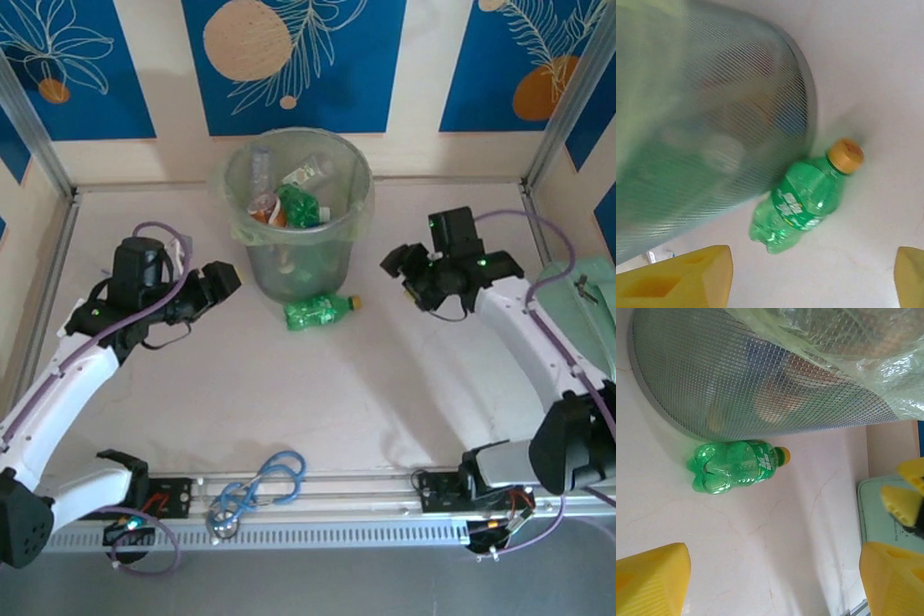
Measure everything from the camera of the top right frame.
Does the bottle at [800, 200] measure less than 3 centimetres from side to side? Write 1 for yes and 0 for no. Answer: 0
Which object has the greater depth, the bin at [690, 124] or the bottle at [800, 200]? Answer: bottle
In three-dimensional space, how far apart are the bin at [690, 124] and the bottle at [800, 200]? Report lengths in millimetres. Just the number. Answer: 122
